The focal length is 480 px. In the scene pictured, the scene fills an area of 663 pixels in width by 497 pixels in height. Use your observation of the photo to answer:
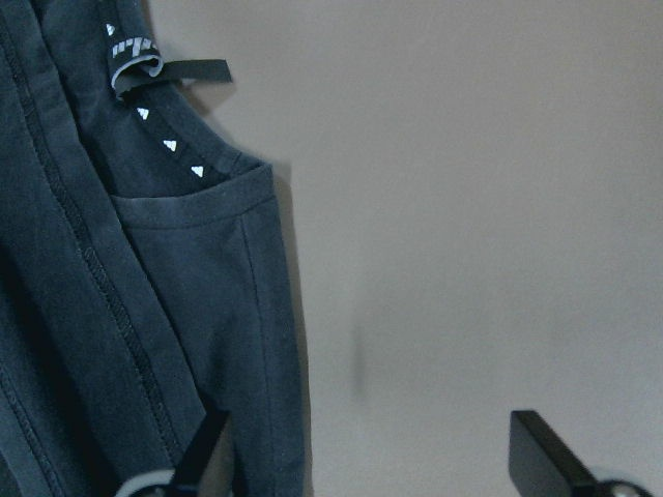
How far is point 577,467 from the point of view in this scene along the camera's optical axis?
11.3 cm

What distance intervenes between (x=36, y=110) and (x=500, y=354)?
0.27 metres

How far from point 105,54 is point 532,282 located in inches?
10.01

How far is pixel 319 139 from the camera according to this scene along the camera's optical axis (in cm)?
25.4

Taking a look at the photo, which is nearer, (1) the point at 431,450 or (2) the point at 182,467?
(2) the point at 182,467

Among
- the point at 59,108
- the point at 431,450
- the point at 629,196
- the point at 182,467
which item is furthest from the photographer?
the point at 59,108

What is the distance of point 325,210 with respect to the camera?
0.24 metres

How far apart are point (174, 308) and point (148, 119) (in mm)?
105

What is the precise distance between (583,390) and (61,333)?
24.3 centimetres

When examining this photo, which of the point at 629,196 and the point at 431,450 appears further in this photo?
the point at 629,196

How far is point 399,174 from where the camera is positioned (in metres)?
0.24

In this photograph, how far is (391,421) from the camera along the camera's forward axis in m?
0.21

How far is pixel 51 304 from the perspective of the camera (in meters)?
0.24

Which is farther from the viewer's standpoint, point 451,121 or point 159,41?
point 159,41

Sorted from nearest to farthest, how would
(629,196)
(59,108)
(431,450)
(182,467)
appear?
(182,467) < (431,450) < (629,196) < (59,108)

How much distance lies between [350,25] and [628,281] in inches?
7.77

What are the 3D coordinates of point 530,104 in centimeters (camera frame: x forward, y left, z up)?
(24.9, -10.3, 7.4)

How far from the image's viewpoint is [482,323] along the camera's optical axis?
0.718ft

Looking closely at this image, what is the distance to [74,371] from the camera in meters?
0.23

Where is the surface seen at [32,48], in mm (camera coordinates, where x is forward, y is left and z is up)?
(265, 167, 111)

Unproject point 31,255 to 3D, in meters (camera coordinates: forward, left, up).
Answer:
(0.243, 0.153, -0.004)

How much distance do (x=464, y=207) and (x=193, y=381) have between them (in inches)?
6.10

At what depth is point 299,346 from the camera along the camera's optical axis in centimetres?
22.5
